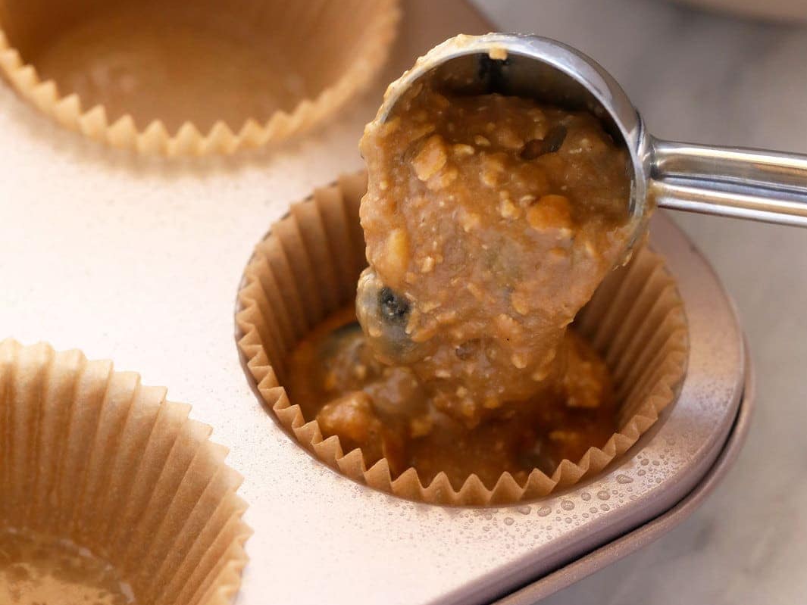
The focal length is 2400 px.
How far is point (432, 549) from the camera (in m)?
0.333
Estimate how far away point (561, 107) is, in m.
0.345
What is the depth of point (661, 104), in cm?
41.4
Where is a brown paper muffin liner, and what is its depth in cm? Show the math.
Location: (327, 283)
Opposite edges: (237, 304), (679, 385)
Apparent size = √((679 − 237)² + (385 − 304)²) = 449 px
True size ≈ 6.9 cm
Depth = focal length × true size ÷ apparent size = 2400 × 6.9 ÷ 449 = 36.9 cm
